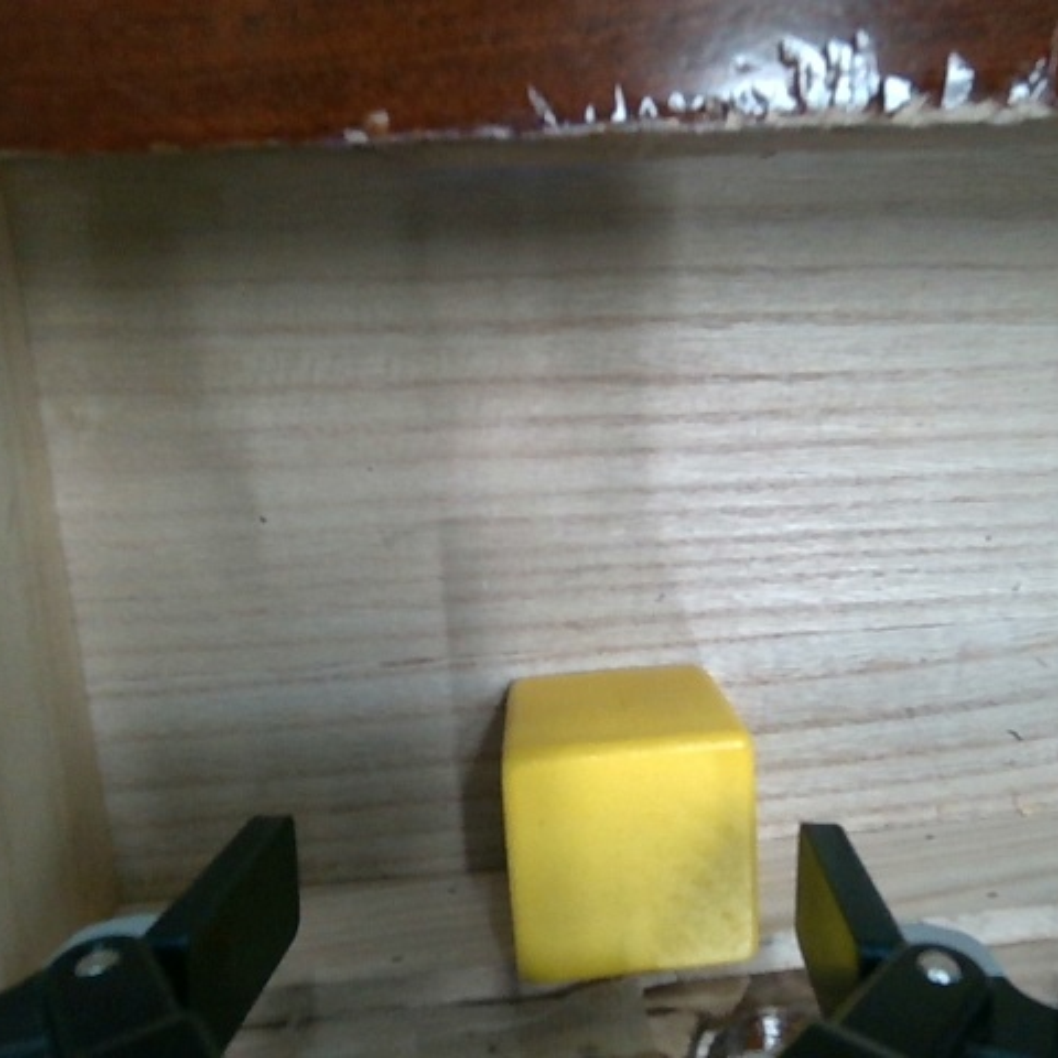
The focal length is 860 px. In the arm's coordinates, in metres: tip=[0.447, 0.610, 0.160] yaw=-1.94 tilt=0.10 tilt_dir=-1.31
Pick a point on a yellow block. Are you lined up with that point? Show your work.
Yellow block: at (629, 765)
Going straight down, the gripper lands at: (555, 841)
Error right in the image ≈ 0.014 m
Error up in the image ≈ 0.015 m
Image right, in the arm's axes = (cos(yaw), sin(yaw)) = (cos(-1.94), sin(-1.94)) = (-0.361, -0.933)
Image up, in the arm's axes = (-sin(yaw), cos(yaw)) = (0.933, -0.361)
Move = error right × image right + error up × image up = 0.014 × (-0.361, -0.933) + 0.015 × (0.933, -0.361) = (0.009, -0.018) m
Goal = tip + move = (0.447, 0.610) + (0.009, -0.018) = (0.456, 0.592) m
Length of the move = √(0.009² + (-0.018)²) = 0.02012 m
Lined up (within 0.02 m)? 0.02012 ≥ 0.02, so no
